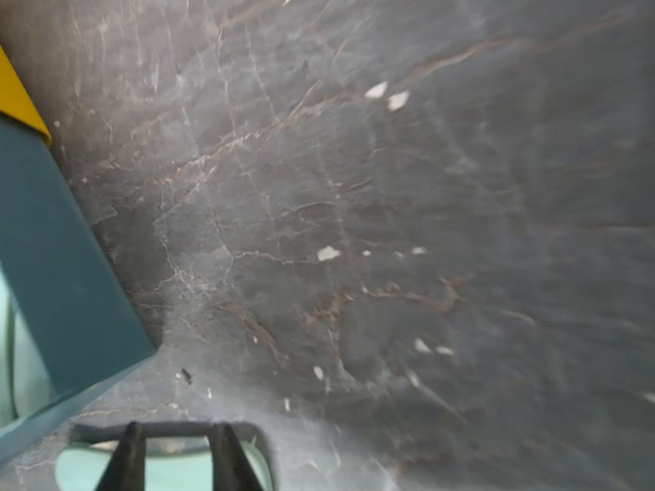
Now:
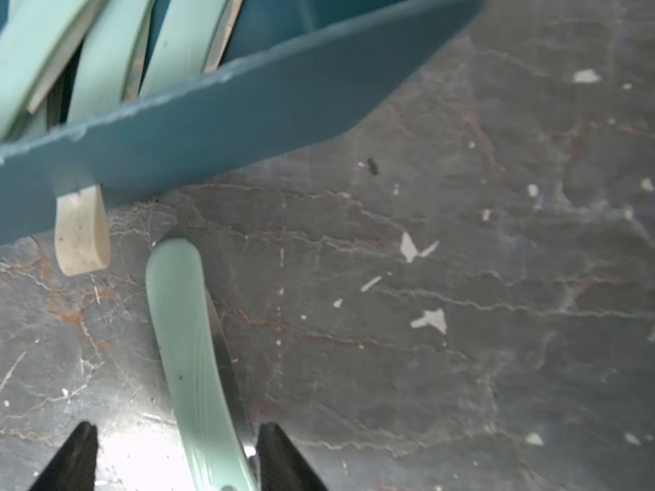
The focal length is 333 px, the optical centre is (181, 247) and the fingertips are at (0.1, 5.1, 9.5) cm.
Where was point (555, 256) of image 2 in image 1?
[360, 437]
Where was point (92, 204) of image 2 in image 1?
out of view
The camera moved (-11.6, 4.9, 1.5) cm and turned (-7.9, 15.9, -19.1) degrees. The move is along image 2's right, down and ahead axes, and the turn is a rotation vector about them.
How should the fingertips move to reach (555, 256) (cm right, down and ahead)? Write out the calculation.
Same point in image 1: (360, 437)
Lens distortion: small
With the camera's turn undone = (360, 437) rotated by (7.9, -15.9, 19.1) degrees = (195, 396)
Parallax in x = 195 - 555 = -360 px
Pixels from centre = 195 - 181 = 14 px
Depth = (focal length × move right - pixels from centre × move ahead) / parallax = (333 × (-11.6) - 14 × 1.5) / (-360) = (-3862.8 - 21) / (-360) = -3883.8 / (-360) = 10.8 cm
Right of the camera = (x - centre x) × depth / focal length = (555 - 181) × 10.8 / 333 = 12.1 cm
Down from the camera = (y - centre y) × depth / focal length = (256 - 247) × 10.8 / 333 = 0.3 cm
Offset = (right, down, depth) - fingertips = (12.1, 0.3, 10.8) - (0.1, 5.1, 9.5) = (12.0, -4.8, 1.3) cm
Between the fingers? no
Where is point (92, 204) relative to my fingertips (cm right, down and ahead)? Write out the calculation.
Same point in image 1: out of view, so can't triangulate
Depth by eye ≈ 9.7 cm
Right of the camera = (x - centre x) × depth / focal length = (92 - 181) × 9.7 / 333 = -2.6 cm
Down from the camera = (y - centre y) × depth / focal length = (204 - 247) × 9.7 / 333 = -1.3 cm
Offset = (right, down, depth) - fingertips = (-2.6, -1.3, 9.7) - (0.1, 5.1, 9.5) = (-2.7, -6.4, 0.2) cm
Between the fingers? no
